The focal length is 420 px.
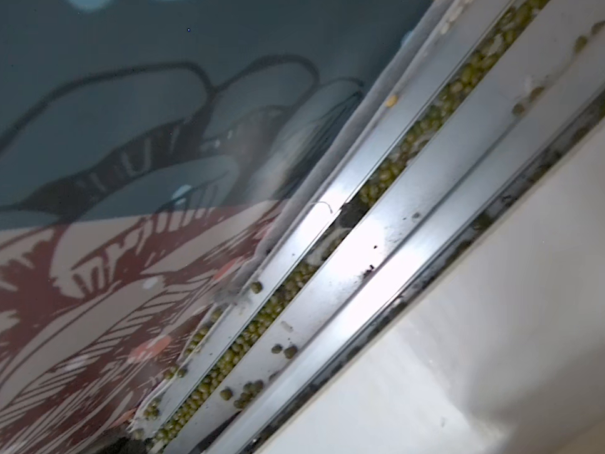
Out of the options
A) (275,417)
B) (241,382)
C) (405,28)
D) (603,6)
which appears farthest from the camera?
(241,382)

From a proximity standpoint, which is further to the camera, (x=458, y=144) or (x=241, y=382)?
(x=241, y=382)

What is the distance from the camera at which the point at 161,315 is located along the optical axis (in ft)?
0.609

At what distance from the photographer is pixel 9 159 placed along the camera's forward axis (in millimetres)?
93

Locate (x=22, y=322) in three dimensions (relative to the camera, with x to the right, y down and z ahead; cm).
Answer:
(-6.9, 2.4, 13.1)

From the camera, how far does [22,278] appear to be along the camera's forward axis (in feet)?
0.388

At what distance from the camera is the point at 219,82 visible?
0.110 m

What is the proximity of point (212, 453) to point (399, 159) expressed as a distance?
0.456ft

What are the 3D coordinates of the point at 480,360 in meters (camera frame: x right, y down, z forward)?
(0.046, 0.032, 0.099)

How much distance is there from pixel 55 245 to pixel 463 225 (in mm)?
101

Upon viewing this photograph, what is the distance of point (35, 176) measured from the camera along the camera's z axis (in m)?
0.099

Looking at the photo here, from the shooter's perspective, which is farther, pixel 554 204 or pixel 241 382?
pixel 241 382

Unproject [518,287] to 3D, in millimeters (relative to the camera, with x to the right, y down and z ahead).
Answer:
(52, 13, 92)

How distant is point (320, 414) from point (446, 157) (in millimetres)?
91

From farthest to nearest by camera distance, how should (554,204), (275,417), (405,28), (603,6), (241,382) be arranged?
(241,382) → (275,417) → (405,28) → (603,6) → (554,204)

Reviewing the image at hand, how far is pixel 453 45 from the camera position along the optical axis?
140 mm

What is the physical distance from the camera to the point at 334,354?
147 millimetres

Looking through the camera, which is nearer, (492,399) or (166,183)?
(492,399)

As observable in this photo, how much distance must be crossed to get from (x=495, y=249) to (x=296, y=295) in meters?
0.110

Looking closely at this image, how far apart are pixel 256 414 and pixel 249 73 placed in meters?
0.117

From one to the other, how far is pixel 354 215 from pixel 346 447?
8.1 cm

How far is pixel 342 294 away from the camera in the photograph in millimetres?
175

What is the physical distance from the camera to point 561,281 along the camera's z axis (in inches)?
3.40
